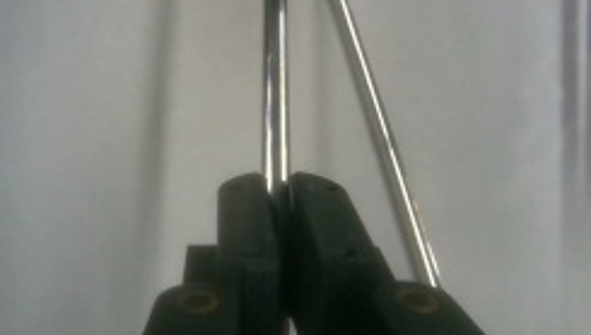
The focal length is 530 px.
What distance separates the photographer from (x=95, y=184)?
16.4cm

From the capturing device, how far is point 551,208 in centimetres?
21.8

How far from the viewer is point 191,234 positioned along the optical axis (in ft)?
0.57

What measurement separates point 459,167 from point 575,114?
0.185 feet

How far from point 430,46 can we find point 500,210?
0.07 meters

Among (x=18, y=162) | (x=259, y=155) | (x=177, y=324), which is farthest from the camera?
(x=259, y=155)

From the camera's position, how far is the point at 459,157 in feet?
0.68

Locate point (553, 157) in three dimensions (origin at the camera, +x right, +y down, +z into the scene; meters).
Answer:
(0.100, -0.004, 0.219)

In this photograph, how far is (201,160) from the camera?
0.576 feet

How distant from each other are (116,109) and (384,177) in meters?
0.10

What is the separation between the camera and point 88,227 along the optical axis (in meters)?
0.16

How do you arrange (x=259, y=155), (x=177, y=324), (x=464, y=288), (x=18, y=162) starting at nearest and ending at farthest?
1. (x=177, y=324)
2. (x=18, y=162)
3. (x=259, y=155)
4. (x=464, y=288)

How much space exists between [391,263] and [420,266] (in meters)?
0.01

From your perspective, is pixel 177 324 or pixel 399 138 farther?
pixel 399 138

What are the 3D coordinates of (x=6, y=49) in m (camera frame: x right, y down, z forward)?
(-0.092, -0.038, 0.157)

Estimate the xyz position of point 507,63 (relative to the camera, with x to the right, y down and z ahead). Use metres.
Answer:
(0.081, -0.040, 0.215)

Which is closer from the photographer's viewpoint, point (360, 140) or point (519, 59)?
point (360, 140)

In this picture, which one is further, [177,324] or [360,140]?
[360,140]

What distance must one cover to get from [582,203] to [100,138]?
0.19 meters

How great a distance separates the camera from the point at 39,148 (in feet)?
0.52

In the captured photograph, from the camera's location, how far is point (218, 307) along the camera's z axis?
6.4 centimetres

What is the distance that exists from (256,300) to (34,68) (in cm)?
12.7

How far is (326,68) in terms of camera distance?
0.627 feet
